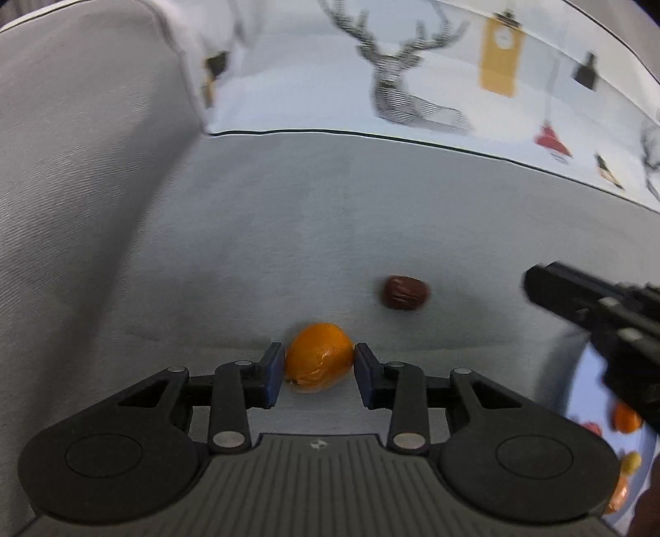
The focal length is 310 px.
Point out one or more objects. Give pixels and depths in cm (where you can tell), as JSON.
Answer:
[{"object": "small orange fruit", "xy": [319, 358], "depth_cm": 14.4}, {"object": "grey sofa seat", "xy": [256, 248], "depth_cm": 22.1}, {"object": "pale plate", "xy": [586, 388]}, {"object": "wrinkled brown jujube", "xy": [405, 293], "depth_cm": 19.7}]

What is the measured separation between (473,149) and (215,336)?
0.32 metres

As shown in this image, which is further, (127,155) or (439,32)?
(439,32)

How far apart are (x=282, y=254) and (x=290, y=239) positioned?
14 mm

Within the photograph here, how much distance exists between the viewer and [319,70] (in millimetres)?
306

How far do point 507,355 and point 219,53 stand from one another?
0.39 meters

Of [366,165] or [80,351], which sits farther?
[366,165]

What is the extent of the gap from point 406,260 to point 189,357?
171 millimetres

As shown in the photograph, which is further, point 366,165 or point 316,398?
point 366,165

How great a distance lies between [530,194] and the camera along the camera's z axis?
0.28 meters

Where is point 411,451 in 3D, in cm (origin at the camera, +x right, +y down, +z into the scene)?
(1.9, 3.8, 5.7)

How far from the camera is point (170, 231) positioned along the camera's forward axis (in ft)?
0.71

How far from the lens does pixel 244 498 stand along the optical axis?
4.3cm

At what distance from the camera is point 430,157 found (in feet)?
0.92

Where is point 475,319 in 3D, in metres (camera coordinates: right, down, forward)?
(0.117, 0.032, 0.212)

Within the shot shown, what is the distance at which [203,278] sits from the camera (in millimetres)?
208

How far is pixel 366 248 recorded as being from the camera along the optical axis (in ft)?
0.75

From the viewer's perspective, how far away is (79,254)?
118mm
